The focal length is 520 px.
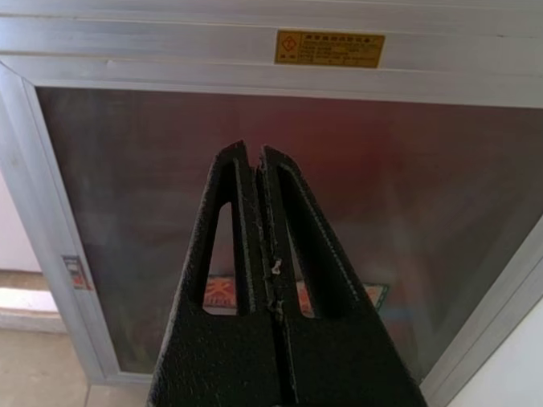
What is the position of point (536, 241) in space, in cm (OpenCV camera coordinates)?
(30.2, 4.2, 64.1)

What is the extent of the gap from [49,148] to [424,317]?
1.872 ft

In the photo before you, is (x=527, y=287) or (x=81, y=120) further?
(x=527, y=287)

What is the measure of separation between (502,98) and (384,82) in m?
0.106

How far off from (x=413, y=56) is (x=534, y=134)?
0.160m

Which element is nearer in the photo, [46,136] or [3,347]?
[46,136]

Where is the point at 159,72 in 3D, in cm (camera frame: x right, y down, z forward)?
(-10.4, -12.1, 46.4)

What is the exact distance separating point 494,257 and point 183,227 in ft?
1.256

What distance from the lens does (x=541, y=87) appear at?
0.475 metres

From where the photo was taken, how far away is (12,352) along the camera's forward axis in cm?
121.1

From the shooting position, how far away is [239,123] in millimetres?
518

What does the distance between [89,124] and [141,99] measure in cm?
6.9

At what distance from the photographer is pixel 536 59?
45.2 centimetres

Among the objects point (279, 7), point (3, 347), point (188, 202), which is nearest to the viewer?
point (279, 7)

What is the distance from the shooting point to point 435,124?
20.22 inches

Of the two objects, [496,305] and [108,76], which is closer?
[108,76]

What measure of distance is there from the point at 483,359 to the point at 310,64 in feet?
2.091

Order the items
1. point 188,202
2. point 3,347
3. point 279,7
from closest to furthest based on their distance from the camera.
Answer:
point 279,7 < point 188,202 < point 3,347

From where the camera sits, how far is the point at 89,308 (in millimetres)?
805

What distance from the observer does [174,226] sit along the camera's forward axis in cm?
64.7

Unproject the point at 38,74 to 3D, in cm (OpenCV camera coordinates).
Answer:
(-22.3, -12.3, 46.7)

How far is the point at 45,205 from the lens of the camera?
620 mm

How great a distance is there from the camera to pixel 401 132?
20.59 inches
